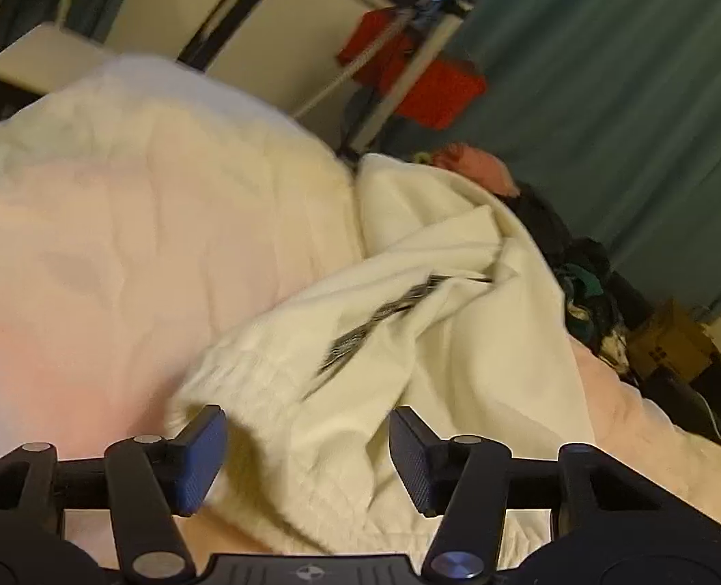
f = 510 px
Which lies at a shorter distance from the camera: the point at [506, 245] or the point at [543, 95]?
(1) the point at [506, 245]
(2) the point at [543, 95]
(1)

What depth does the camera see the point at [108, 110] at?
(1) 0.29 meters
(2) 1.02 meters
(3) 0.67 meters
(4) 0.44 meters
(4)

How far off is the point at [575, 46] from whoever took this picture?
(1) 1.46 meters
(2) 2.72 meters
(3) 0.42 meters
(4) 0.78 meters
(1)

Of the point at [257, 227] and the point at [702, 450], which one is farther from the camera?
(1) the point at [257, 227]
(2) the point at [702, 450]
(2)

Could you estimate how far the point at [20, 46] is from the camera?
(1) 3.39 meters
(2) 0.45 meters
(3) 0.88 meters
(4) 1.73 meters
(3)

